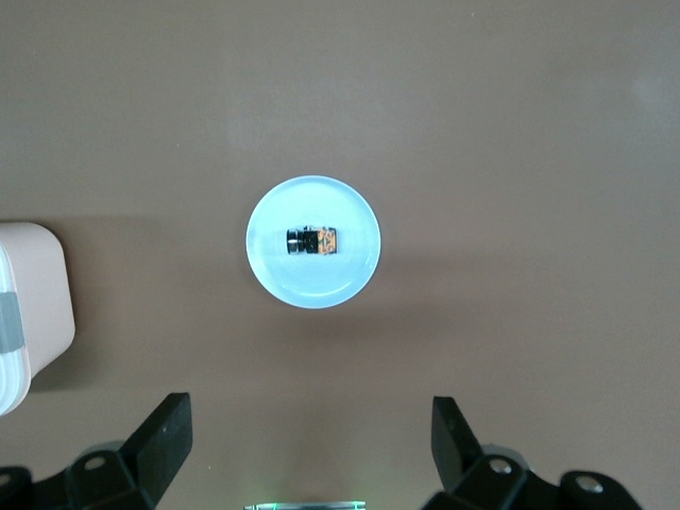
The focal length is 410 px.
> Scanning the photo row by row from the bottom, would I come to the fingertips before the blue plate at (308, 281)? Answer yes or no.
yes
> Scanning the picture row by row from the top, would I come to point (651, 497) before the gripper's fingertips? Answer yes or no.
no
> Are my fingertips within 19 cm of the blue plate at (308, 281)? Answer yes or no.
no
